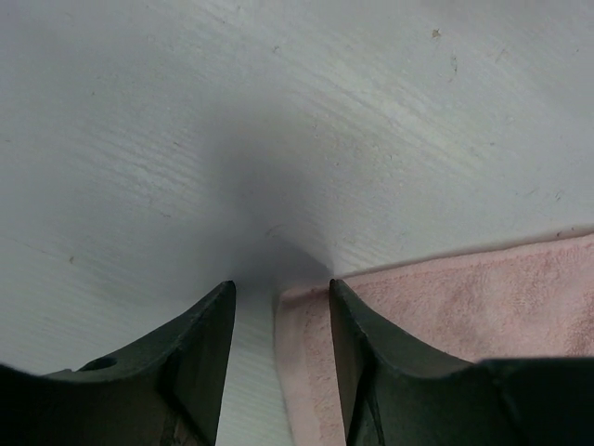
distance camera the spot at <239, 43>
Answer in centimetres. about 11.6 centimetres
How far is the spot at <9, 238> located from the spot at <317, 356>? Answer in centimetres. about 13.0 centimetres
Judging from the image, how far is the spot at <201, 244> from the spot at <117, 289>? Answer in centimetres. about 3.9 centimetres
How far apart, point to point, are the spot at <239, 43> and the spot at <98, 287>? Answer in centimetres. about 10.6 centimetres
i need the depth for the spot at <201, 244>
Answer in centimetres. about 13.9 centimetres
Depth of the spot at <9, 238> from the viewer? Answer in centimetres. about 13.2 centimetres
